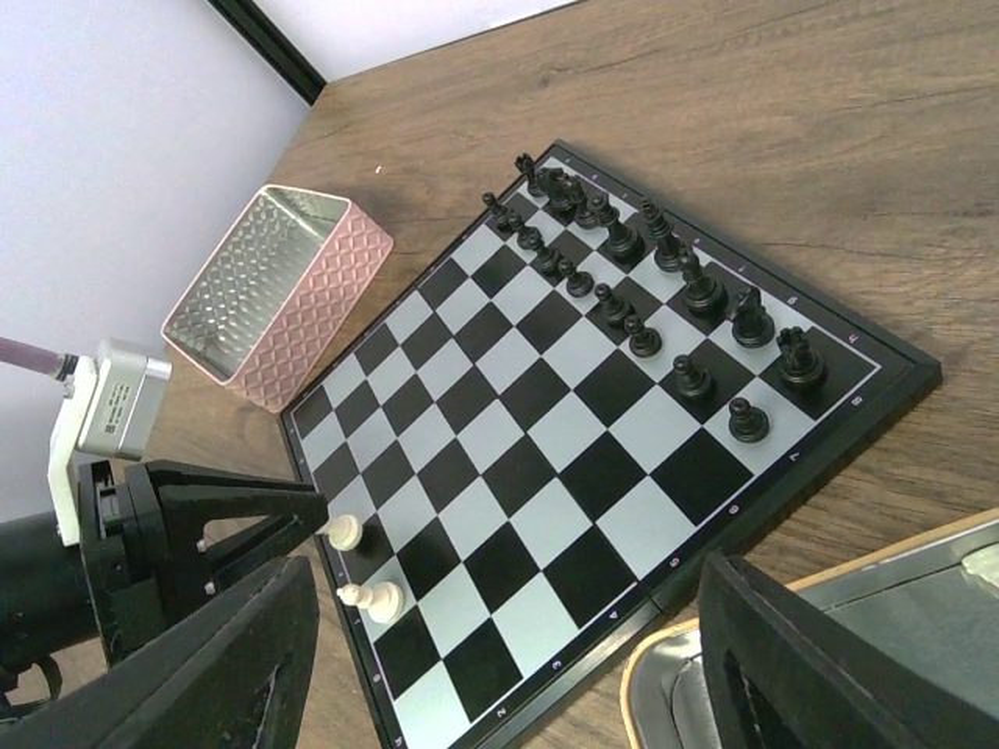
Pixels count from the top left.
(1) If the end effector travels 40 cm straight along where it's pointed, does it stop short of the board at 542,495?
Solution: No
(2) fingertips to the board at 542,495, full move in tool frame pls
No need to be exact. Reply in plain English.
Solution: Shift 2 cm right, 10 cm down and 17 cm forward.
